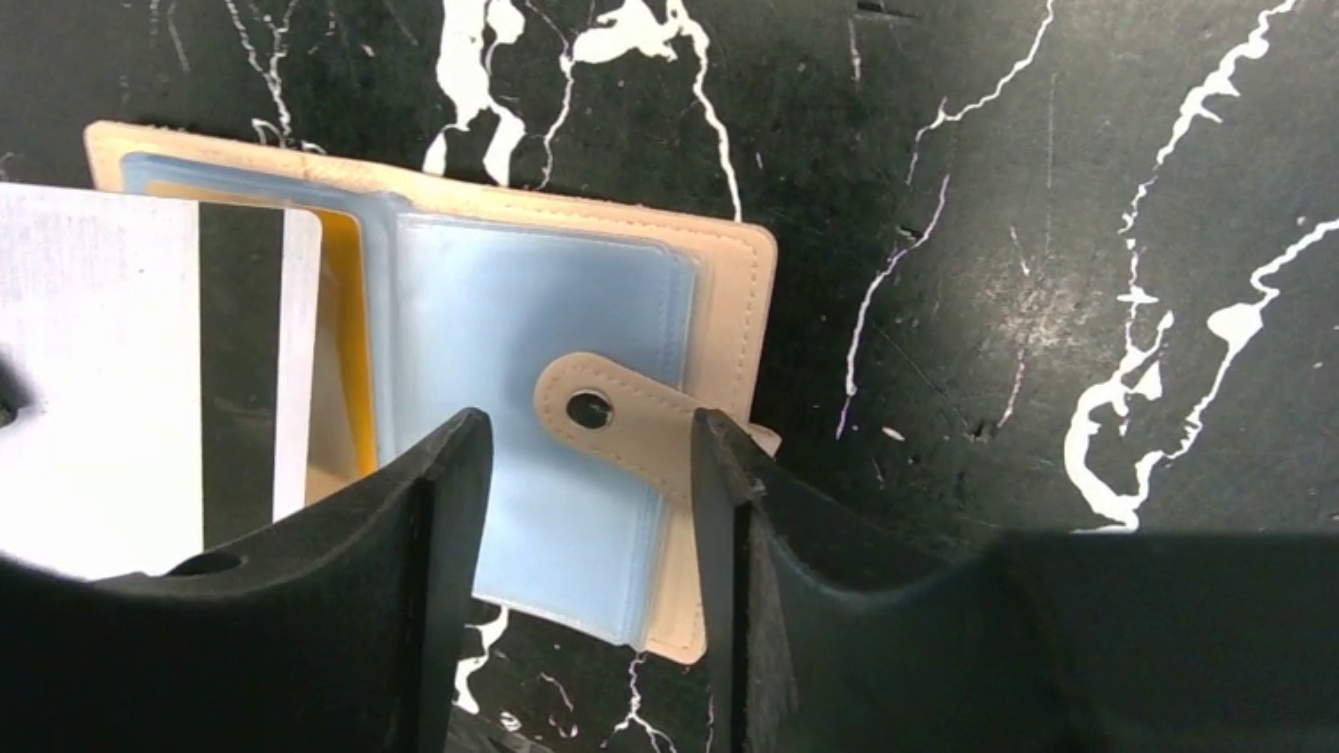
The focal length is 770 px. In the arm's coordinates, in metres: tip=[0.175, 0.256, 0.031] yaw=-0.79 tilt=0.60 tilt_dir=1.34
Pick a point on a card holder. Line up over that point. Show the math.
Card holder: pixel (732, 248)
Going straight down, the gripper lands at: (603, 405)
Error right in the image ≈ 0.023 m
Error up in the image ≈ 0.033 m
Image right, in the arm's axes = (cos(yaw), sin(yaw)) = (cos(-0.79), sin(-0.79)) = (0.704, -0.710)
Image up, in the arm's axes = (-sin(yaw), cos(yaw)) = (0.710, 0.704)
Move = error right · image right + error up · image up = 0.023 · (0.704, -0.710) + 0.033 · (0.710, 0.704) = (0.040, 0.007) m
Goal = tip + move = (0.175, 0.256) + (0.040, 0.007) = (0.215, 0.263) m
Length of the move = √(0.040² + 0.007²) = 0.041 m
Lined up before the move (within 0.02 m)? 0.041 ≥ 0.02, so no
